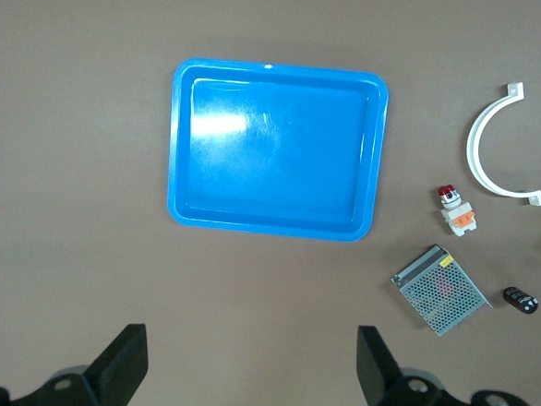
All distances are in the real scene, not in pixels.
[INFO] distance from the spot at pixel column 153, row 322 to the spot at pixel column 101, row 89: 41.3 centimeters
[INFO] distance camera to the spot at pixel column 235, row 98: 58.3 centimeters
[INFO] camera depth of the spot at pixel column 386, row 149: 58.3 centimeters
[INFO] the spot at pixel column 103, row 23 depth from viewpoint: 57.7 centimeters
